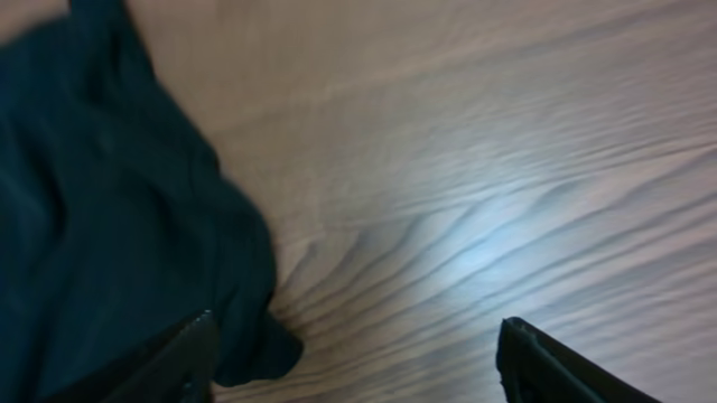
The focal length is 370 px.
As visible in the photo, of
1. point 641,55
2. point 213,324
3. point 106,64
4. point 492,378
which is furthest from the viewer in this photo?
point 106,64

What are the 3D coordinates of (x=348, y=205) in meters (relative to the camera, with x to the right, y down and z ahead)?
(-0.006, 0.002, 0.216)

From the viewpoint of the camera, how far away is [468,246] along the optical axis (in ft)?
0.658

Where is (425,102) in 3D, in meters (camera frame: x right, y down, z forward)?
(0.040, -0.062, 0.224)

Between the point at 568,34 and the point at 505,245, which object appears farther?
the point at 568,34

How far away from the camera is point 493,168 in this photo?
20.9 centimetres

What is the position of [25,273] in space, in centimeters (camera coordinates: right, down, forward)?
(-19.1, 4.1, 20.5)

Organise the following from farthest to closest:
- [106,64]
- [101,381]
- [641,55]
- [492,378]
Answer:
[106,64], [641,55], [492,378], [101,381]

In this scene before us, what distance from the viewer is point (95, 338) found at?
18.7 cm

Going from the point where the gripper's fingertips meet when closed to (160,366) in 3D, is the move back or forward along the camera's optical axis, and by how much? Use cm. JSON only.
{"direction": "back", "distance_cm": 2.6}

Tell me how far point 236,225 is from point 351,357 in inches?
3.74

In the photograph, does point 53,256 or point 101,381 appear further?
point 53,256

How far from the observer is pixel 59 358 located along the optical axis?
18.8cm

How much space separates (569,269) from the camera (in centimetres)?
19.1

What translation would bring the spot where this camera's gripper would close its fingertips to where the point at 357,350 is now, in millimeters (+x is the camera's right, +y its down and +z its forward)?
(0, 47, 101)

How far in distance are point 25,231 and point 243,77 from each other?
163 millimetres

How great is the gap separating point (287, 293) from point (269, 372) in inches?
1.65

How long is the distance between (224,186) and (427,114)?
0.126 metres

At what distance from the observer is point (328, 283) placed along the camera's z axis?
20.7 cm

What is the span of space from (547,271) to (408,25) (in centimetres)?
17.4

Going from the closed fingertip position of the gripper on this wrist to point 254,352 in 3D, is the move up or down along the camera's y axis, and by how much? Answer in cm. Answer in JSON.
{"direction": "down", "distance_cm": 4.5}

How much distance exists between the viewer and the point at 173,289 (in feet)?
0.633

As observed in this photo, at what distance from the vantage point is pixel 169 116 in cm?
22.9

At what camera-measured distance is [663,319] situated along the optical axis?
0.179 m

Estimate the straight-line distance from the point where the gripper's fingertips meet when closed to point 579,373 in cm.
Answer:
5.1

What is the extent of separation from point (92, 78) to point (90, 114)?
0.024 m

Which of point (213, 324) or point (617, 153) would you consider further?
point (617, 153)
